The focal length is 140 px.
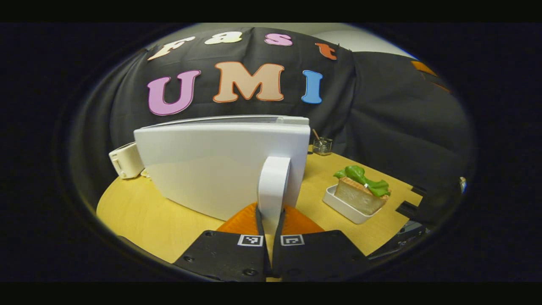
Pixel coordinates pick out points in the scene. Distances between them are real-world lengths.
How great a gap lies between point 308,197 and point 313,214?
0.067 metres

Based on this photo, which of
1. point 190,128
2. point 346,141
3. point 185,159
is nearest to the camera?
point 190,128

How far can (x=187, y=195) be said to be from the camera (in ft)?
0.665

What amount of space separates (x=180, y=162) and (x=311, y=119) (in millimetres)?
734

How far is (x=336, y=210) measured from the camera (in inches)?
10.61

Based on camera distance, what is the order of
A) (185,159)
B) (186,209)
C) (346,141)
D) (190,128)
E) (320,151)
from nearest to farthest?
(190,128) → (185,159) → (186,209) → (320,151) → (346,141)

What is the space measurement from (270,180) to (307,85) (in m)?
0.749

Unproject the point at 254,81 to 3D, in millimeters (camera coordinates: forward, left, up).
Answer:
(547, 78, 394)

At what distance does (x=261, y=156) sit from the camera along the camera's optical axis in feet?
0.434

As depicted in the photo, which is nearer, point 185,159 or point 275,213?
point 275,213

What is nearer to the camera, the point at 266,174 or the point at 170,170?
the point at 266,174

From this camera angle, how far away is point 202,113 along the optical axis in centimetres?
53.2

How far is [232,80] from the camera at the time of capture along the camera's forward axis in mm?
509

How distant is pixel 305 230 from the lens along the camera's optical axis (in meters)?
0.086

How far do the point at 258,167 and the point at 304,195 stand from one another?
0.257 m

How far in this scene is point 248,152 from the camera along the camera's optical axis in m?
0.132

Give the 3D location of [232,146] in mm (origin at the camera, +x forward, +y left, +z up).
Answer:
(132, 39, 10)

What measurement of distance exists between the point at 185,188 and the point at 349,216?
1.105ft

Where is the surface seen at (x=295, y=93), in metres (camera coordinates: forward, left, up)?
(0.654, -0.135, 0.381)

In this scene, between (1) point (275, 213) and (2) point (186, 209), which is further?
(2) point (186, 209)

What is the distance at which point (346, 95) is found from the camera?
75.2 centimetres

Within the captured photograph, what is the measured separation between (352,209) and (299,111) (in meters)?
0.631

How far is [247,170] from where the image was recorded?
0.144m
